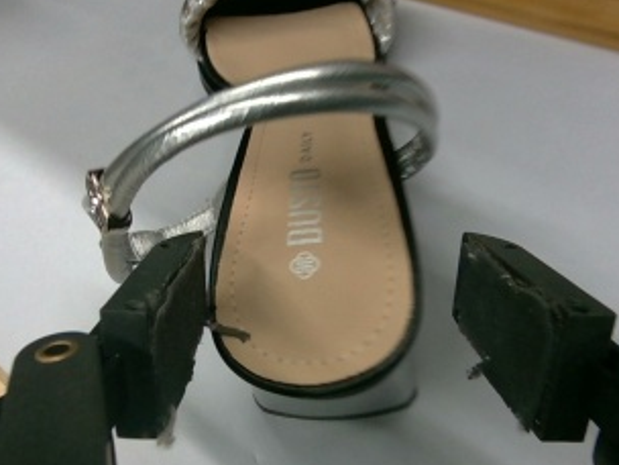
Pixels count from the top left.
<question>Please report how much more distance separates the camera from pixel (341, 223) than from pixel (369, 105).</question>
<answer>23 millimetres</answer>
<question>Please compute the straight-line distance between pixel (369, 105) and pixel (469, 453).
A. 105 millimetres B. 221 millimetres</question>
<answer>A</answer>
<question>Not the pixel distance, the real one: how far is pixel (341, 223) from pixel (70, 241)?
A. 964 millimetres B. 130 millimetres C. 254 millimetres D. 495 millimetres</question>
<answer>B</answer>
